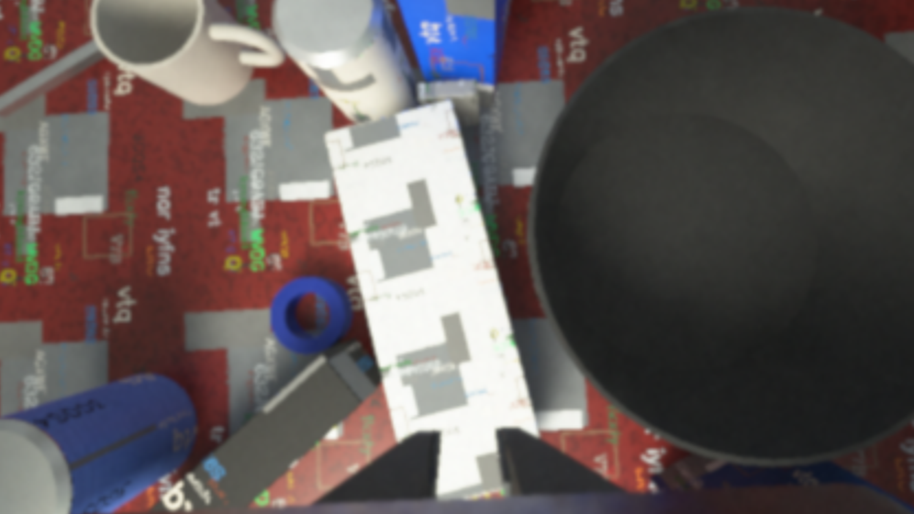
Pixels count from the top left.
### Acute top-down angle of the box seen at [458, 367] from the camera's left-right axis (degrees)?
76

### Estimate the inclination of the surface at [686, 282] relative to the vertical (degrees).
90

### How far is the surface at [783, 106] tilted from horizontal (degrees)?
71

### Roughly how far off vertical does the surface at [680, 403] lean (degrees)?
16

